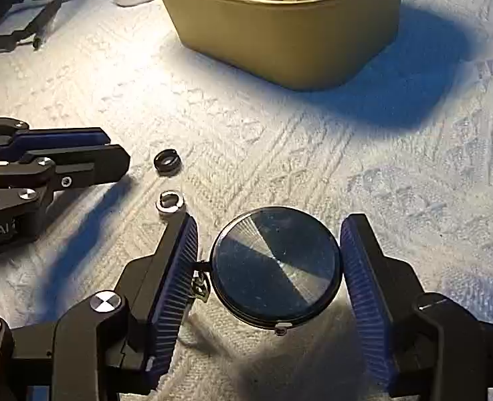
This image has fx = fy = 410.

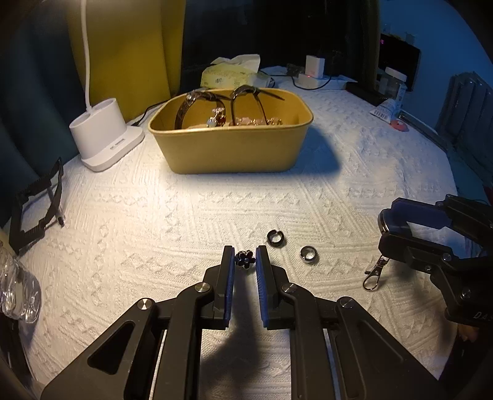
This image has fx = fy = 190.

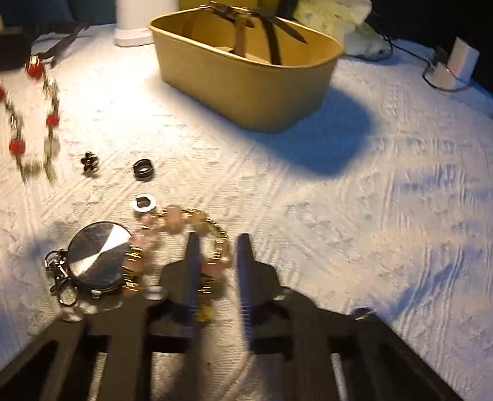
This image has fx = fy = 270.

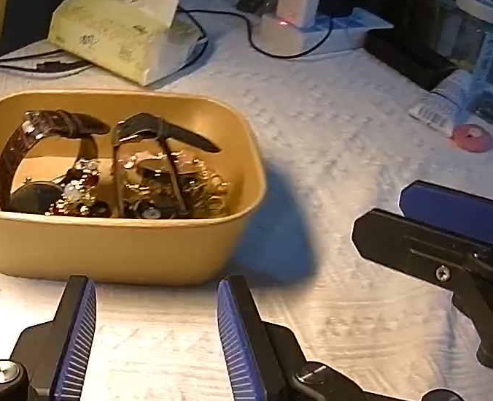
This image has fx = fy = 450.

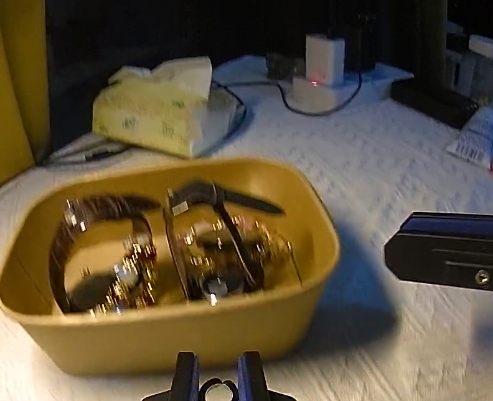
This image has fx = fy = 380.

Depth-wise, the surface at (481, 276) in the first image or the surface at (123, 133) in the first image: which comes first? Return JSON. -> {"answer": "surface at (481, 276) in the first image"}
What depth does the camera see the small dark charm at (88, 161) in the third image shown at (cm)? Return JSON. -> {"answer_cm": 14.7}
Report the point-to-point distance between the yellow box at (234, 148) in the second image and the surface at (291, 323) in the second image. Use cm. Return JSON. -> {"answer_cm": 14.0}
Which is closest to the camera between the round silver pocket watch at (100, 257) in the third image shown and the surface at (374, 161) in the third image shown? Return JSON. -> {"answer": "round silver pocket watch at (100, 257) in the third image shown"}
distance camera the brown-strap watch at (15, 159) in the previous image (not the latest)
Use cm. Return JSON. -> {"answer_cm": 20.7}
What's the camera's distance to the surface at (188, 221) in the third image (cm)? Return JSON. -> {"answer_cm": 13.7}
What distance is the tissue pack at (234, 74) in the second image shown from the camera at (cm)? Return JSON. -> {"answer_cm": 29.5}
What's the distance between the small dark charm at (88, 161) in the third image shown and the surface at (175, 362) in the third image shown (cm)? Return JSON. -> {"answer_cm": 12.7}
